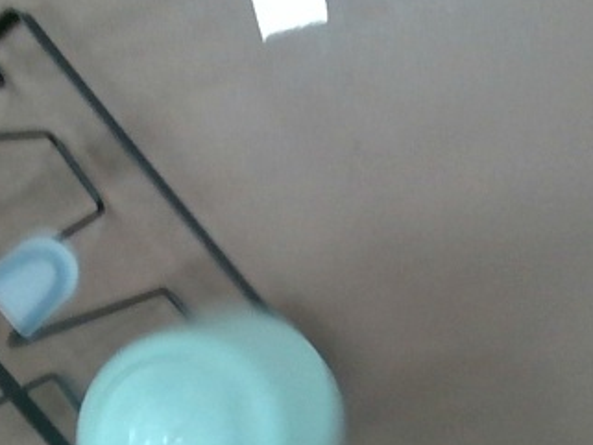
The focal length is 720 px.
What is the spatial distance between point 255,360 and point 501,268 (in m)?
0.147

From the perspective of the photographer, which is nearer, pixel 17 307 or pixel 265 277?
pixel 17 307

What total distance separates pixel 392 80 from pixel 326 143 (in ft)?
0.128

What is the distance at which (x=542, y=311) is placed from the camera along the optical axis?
1.066ft

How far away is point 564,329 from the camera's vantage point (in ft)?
1.066

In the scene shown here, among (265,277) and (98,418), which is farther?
(265,277)

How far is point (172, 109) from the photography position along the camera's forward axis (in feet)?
1.073

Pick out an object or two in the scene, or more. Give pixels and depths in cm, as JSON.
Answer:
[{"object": "rack", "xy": [34, 285], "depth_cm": 17.3}]

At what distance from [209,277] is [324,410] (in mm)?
94

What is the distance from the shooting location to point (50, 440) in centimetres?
32.7

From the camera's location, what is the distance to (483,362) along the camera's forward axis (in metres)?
0.330

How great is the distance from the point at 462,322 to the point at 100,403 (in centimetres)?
17.9

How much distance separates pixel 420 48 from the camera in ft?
1.033

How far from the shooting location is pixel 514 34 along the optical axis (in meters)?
0.311

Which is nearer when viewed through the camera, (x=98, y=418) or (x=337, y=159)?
(x=98, y=418)

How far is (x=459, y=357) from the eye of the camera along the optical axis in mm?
331

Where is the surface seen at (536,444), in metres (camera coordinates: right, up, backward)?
(0.112, -0.104, -0.333)

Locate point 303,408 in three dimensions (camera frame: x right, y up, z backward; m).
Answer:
(0.002, -0.064, -0.242)
